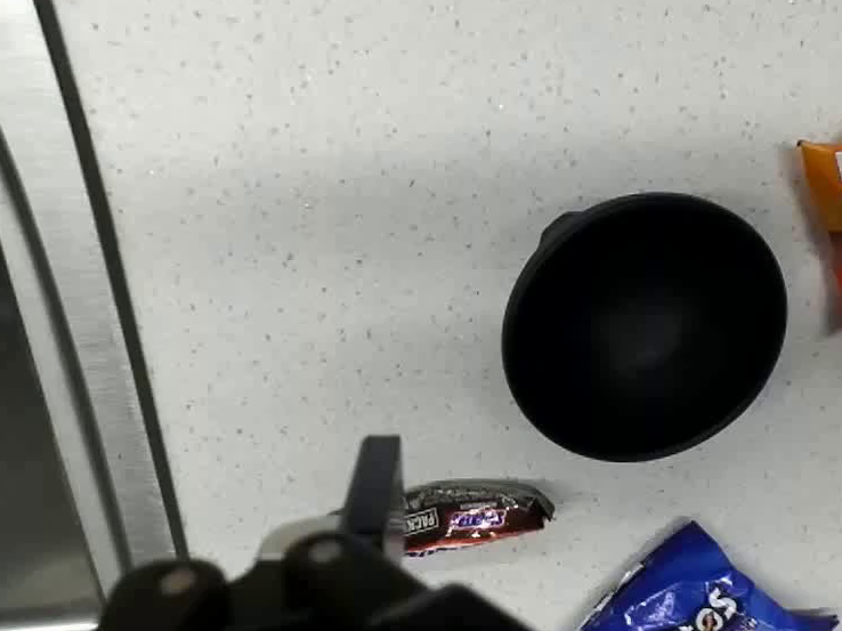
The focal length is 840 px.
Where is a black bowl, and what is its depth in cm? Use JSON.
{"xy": [645, 328], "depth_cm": 37.6}
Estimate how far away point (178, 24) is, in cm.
32.5
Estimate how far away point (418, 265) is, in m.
0.377
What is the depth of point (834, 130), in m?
0.367
